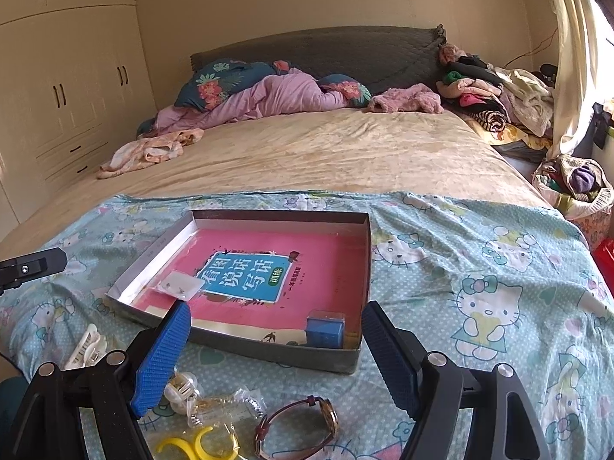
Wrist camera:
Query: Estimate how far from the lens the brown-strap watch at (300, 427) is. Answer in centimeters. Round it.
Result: approximately 18 cm
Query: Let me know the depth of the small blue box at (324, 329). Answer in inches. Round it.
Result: approximately 8 in
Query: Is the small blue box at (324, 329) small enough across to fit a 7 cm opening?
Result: yes
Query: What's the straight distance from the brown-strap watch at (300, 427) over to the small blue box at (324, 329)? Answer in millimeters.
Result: approximately 91 mm
